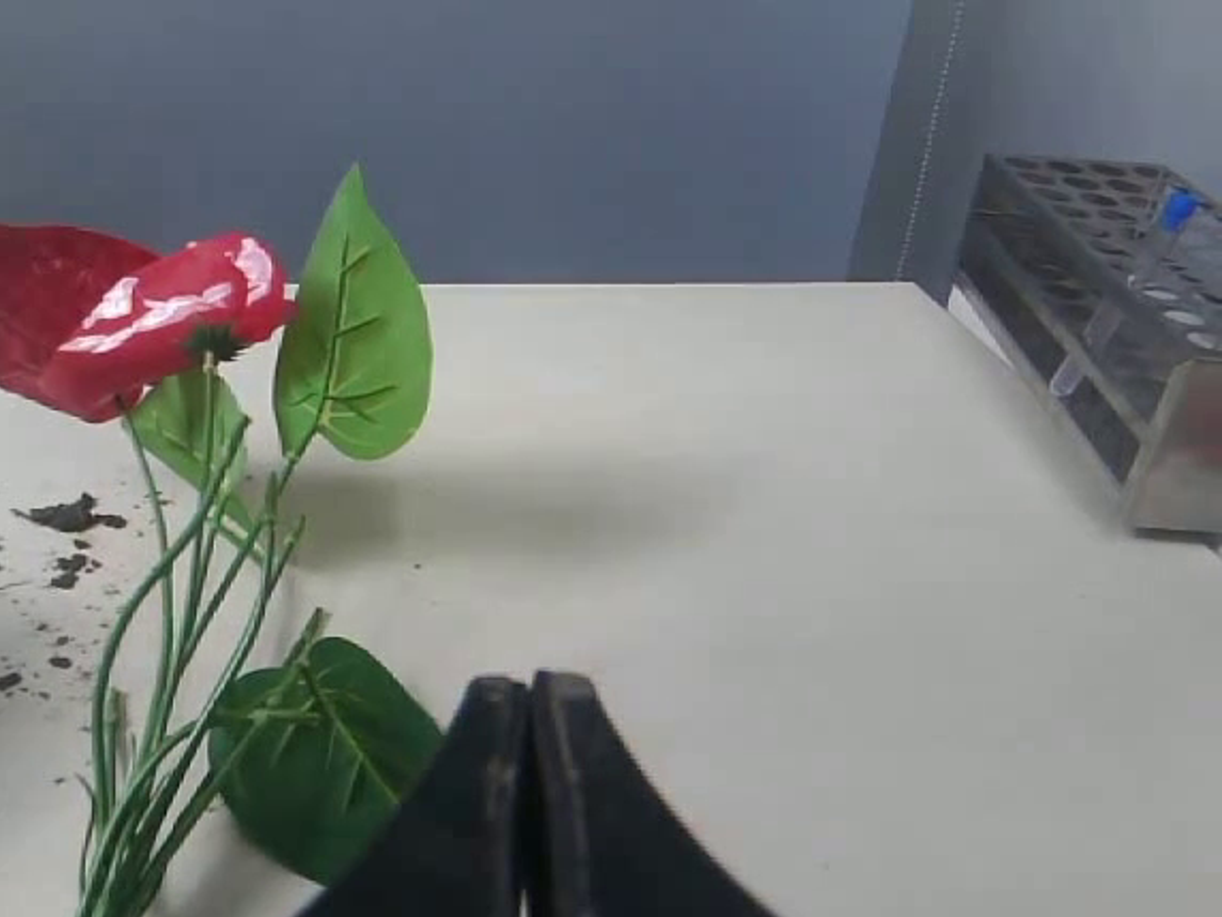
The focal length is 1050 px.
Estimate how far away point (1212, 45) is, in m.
0.78
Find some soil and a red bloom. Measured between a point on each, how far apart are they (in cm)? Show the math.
Soil: pixel (71, 518), depth ≈ 47.4 cm
Red bloom: pixel (80, 319), depth ≈ 45.0 cm
Offset in the image plane ≈ 8.7 cm
Depth offset = 47.4 - 45.0 = 2.4 cm
Distance = sqrt(offset in the image plane^2 + depth offset^2) = sqrt(8.7^2 + 2.4^2) = 9.0 cm
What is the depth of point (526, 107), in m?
0.94
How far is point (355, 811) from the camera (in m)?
0.33
